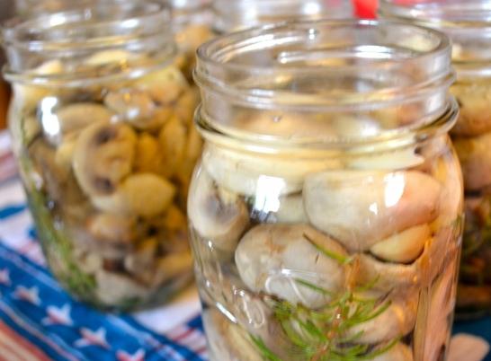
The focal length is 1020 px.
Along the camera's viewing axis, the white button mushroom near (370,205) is 316 mm out.
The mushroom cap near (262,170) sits 325 mm from the camera.
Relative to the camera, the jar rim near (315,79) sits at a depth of 355 mm.
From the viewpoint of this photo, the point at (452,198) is 334 mm away.
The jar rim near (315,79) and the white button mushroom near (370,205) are 59 mm apart.
